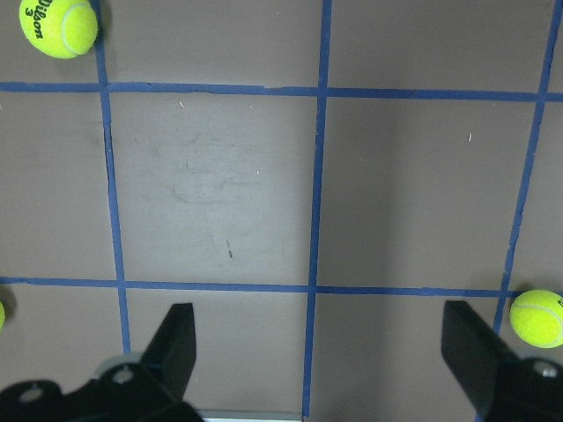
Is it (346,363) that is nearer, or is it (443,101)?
(443,101)

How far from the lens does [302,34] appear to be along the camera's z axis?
1.398 ft

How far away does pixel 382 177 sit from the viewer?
0.47 meters

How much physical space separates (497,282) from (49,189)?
54.5cm

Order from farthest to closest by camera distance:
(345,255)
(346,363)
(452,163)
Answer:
1. (346,363)
2. (345,255)
3. (452,163)

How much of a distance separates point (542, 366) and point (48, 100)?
499 millimetres

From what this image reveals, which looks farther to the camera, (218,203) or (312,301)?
(312,301)

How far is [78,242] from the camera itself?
0.50 metres

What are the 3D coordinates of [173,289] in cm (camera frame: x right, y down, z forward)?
(-13.4, 9.7, 51.3)

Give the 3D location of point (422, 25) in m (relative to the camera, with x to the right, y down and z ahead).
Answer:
(0.145, -0.191, 0.421)

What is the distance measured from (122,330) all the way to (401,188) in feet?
1.28

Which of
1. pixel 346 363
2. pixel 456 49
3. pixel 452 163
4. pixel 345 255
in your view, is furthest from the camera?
pixel 346 363

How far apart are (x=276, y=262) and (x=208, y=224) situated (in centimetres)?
9.3

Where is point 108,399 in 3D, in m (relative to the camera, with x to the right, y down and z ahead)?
(-0.038, 0.041, 0.091)

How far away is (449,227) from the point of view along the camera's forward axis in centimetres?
48.3

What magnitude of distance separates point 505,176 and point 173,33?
39.7 centimetres

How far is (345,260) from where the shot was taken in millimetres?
497

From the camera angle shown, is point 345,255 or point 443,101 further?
point 345,255

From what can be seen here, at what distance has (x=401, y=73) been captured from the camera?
17.11 inches

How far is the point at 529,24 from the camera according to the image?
41.9cm

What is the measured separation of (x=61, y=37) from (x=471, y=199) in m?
0.46

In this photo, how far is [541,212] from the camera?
47.6 centimetres

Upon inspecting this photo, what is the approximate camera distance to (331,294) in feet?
1.68
